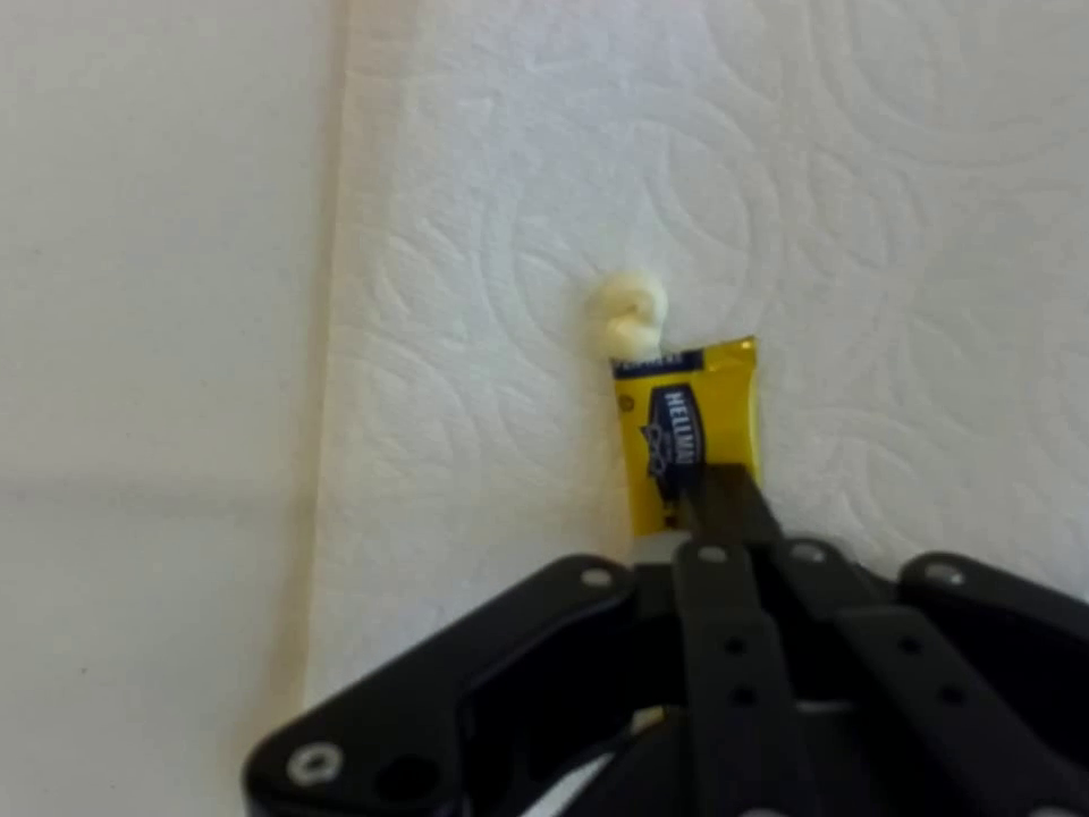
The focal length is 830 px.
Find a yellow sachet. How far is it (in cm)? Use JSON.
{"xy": [684, 393], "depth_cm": 16.4}
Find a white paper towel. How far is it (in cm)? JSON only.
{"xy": [952, 191], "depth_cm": 14.9}
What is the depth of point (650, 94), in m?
0.150
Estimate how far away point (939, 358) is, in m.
0.159
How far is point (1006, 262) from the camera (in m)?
0.150
